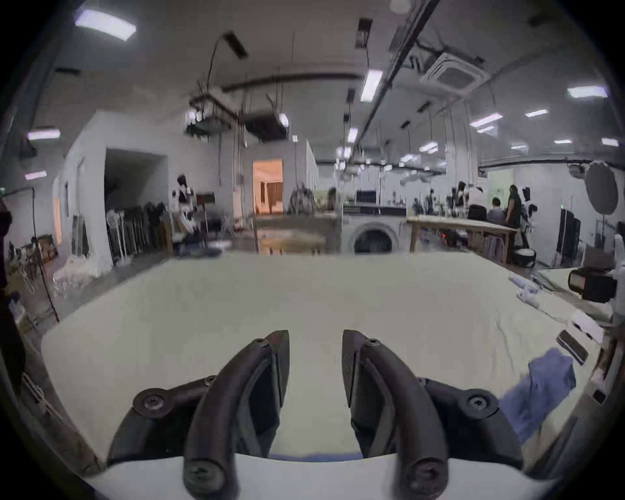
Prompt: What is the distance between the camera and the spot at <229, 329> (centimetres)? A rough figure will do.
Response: 41cm

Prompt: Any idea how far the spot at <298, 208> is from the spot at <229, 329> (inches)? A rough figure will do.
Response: 59in

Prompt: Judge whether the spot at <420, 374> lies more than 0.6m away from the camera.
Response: nope

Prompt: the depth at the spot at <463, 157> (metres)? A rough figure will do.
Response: 4.64m

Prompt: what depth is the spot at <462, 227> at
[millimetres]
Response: 1467mm

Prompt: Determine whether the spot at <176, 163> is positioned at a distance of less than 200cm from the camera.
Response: nope

